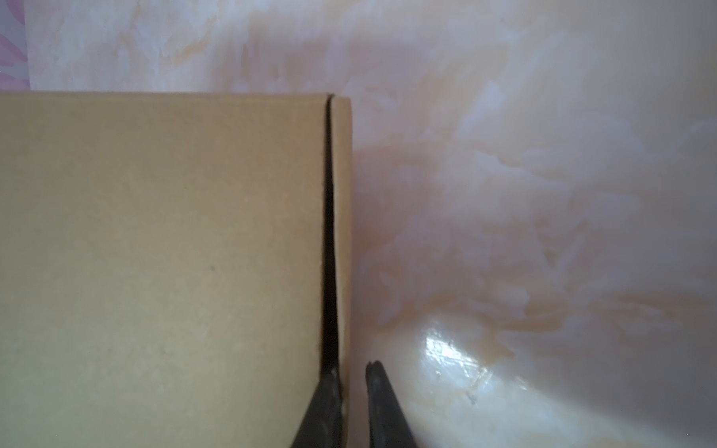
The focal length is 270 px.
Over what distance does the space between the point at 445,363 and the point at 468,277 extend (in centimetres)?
4.0

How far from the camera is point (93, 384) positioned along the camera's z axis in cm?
10.6

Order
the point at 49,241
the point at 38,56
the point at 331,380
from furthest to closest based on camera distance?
the point at 38,56 → the point at 49,241 → the point at 331,380

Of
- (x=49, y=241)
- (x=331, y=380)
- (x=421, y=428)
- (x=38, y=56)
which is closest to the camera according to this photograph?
(x=331, y=380)

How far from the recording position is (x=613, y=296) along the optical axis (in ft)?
0.317

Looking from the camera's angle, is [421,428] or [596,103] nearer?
[596,103]

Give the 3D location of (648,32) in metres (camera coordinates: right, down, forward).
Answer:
(0.094, -0.058, 0.089)

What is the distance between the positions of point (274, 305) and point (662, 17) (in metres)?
0.152

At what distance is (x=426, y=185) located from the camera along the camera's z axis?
125 mm

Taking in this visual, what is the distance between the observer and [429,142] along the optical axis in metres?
0.124

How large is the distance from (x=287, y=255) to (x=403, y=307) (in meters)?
0.072

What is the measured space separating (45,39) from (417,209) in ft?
1.868

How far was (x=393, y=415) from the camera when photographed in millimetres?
69

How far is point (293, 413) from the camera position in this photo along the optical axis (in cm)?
9.1

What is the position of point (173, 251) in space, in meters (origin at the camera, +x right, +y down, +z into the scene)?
(-0.066, 0.009, 0.093)

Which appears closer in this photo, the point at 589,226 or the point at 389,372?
the point at 589,226

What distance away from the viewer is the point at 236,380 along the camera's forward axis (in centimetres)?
9.3

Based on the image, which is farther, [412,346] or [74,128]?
[412,346]

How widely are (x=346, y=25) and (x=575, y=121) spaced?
0.113 m

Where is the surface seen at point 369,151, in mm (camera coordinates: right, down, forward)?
(6, -35, 138)

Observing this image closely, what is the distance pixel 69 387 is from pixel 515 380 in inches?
7.41

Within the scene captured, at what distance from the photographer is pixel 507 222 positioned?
0.363ft

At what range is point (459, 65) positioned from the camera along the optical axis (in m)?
0.116
